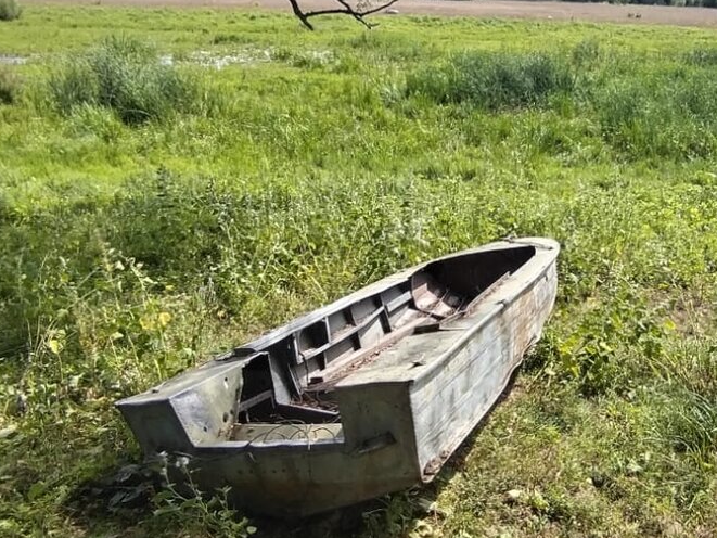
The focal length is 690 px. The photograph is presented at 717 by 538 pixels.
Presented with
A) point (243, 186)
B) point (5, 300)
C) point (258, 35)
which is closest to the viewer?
point (5, 300)

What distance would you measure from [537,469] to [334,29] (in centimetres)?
3193

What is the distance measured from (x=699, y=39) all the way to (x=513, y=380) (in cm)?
3268

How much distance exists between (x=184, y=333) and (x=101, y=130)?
8268 mm

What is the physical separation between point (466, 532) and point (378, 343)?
72.5 inches

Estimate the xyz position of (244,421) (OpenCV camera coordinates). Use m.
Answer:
(-0.65, 0.90, 4.25)

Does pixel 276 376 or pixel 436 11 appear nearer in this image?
pixel 276 376

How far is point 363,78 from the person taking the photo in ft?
54.5

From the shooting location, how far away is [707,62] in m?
20.1

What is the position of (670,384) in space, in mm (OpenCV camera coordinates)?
(2137, 794, 4495)

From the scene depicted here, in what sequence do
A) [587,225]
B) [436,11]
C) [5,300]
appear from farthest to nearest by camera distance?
[436,11] > [587,225] > [5,300]

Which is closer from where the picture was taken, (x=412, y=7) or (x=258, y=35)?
(x=258, y=35)

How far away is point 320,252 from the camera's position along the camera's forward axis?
22.5 feet

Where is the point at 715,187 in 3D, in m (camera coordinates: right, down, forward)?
(5.12, -1.17, 9.24)

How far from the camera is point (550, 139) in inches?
468

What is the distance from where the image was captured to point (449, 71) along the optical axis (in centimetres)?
1537

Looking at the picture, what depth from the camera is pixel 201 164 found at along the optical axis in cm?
1098

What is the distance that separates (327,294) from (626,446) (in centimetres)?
288

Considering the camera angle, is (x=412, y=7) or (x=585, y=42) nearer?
(x=585, y=42)

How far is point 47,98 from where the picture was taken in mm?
13994

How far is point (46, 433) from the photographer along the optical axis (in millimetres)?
4483

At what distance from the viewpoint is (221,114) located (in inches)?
528

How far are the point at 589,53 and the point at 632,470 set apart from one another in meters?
18.0
